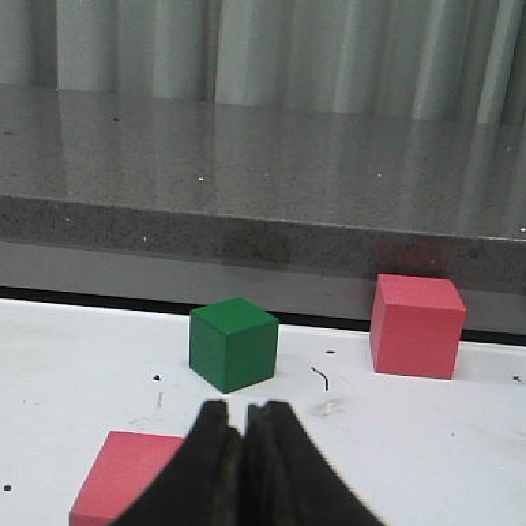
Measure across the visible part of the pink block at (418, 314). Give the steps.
Actual size ≈ 7.7 cm
Edge pixels: (413, 375), (422, 279)
Size in pixels = √((422 - 413)² + (375 - 279)²) = 96 px
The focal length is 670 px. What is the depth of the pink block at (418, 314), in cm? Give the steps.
Distance = focal length × actual size / size in pixels = 670 × 7.7 / 96 = 53.7 cm
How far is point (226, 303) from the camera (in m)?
0.504
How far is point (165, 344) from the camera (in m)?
0.545
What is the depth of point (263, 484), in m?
0.101
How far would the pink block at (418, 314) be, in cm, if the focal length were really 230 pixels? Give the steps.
Distance = focal length × actual size / size in pixels = 230 × 7.7 / 96 = 18.4 cm
